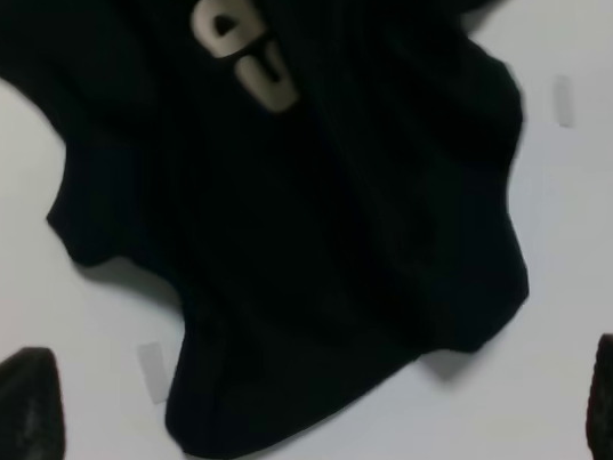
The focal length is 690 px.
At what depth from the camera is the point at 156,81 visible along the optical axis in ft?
1.17

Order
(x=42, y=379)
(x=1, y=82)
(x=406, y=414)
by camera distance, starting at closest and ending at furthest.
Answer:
(x=42, y=379) < (x=1, y=82) < (x=406, y=414)

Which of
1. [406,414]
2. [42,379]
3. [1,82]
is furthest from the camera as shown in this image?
[406,414]

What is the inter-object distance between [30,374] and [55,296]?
248mm

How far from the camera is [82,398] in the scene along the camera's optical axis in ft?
1.15

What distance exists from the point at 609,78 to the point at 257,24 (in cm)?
22.9

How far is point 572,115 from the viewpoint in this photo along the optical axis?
432mm

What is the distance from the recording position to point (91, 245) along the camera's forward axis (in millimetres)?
338

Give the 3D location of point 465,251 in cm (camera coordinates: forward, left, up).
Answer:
(37.4, -8.5, -1.2)

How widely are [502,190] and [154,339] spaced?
213mm

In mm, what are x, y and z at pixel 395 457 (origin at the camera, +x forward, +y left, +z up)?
(396, -50, -127)

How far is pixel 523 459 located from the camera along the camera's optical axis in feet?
1.38

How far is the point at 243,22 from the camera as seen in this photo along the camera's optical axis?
365mm

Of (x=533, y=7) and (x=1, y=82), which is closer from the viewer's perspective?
(x=1, y=82)

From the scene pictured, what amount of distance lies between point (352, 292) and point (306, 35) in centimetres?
13.7

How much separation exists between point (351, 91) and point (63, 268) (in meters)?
0.17

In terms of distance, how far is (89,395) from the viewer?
352 mm

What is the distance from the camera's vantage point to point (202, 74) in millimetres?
363

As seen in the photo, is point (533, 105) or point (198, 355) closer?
point (198, 355)

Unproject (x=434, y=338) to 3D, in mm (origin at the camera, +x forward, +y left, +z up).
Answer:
(371, -68, -58)

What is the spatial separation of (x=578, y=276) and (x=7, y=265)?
1.068ft

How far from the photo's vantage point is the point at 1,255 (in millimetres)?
341

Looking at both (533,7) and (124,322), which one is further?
(533,7)
